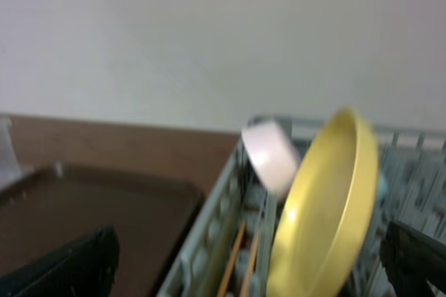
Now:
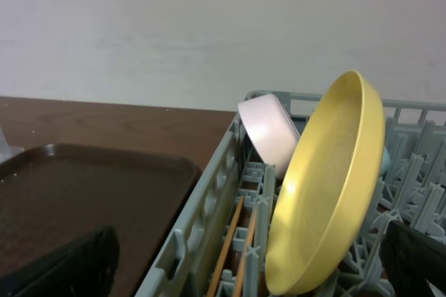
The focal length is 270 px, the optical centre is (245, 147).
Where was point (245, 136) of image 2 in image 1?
[247, 161]
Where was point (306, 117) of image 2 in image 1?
[307, 142]
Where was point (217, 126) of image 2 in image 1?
[219, 147]
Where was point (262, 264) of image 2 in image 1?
[264, 289]
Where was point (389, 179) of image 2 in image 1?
[387, 205]
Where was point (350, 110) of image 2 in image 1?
[346, 142]
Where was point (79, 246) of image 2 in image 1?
on the gripper
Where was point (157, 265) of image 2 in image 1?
[167, 291]
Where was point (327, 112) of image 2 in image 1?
[326, 143]
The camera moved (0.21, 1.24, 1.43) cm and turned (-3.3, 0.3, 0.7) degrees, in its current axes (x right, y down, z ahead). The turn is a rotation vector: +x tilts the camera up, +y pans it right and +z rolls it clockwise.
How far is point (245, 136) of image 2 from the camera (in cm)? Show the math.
Match in image 1: (247, 161)
Lens distortion: small
Corrected for the turn = (247, 161) rotated by (3.3, -0.3, -0.7) degrees = (246, 145)
Shift in y = 145 - 136 = 9 px, too small to triangulate
Estimated depth: about 39.0 cm
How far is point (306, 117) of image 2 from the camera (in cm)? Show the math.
Match in image 1: (307, 142)
Lens distortion: small
Corrected for the turn = (307, 142) rotated by (3.3, -0.3, -0.7) degrees = (306, 126)
Shift in y = 126 - 117 = 9 px, too small to triangulate
Estimated depth: about 45.4 cm
